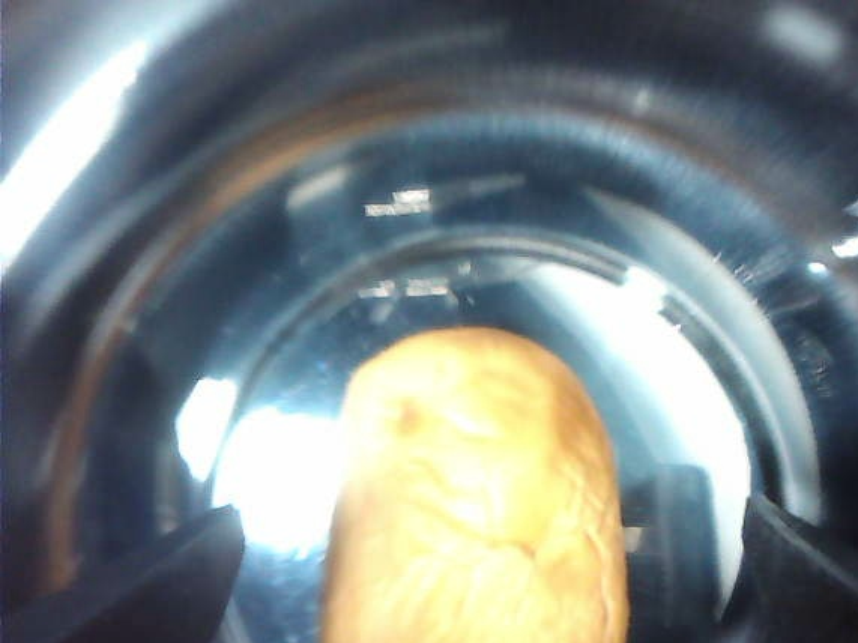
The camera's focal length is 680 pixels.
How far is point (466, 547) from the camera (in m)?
0.096
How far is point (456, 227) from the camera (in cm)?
16.6
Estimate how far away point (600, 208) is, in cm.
15.4
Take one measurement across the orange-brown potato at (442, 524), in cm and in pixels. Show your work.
Actual size: about 4.4 cm
Edge pixels: (335, 524), (619, 524)
Size in the image = 619 - 335 = 284 px
